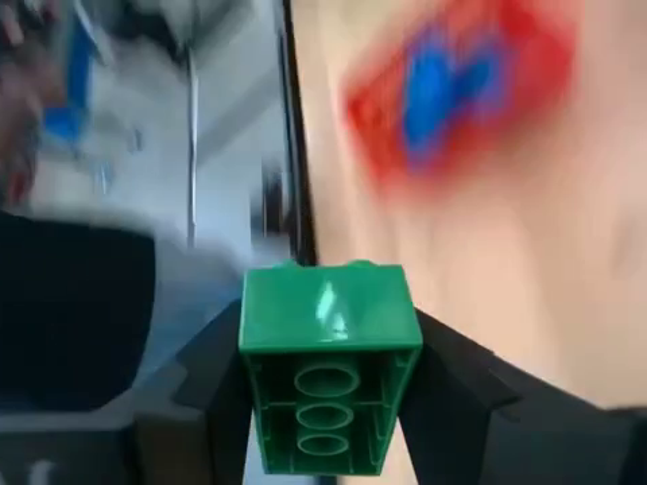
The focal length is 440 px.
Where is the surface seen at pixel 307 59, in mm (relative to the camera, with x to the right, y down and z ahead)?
(-20, -224, 530)

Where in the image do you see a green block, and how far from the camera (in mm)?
(324, 365), 81 mm

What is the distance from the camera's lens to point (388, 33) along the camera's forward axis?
0.439m

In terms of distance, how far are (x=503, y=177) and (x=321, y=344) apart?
28.5cm

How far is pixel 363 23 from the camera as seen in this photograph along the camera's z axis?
47.0 centimetres

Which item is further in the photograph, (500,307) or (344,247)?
(344,247)

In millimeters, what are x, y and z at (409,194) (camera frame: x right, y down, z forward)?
(71, -41, 379)

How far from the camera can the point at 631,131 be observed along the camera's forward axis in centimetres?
27.1

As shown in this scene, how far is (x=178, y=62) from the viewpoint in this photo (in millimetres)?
754

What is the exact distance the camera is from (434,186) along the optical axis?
362 mm

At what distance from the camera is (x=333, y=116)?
0.474 metres

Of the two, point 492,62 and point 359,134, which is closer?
point 492,62

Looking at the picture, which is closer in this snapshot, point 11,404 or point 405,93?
point 405,93

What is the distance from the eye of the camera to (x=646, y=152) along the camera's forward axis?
10.37 inches

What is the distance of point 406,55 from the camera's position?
0.352m

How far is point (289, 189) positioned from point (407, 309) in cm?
40.3

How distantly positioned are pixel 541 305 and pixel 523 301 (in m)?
0.011

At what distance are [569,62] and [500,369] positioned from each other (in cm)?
30.5
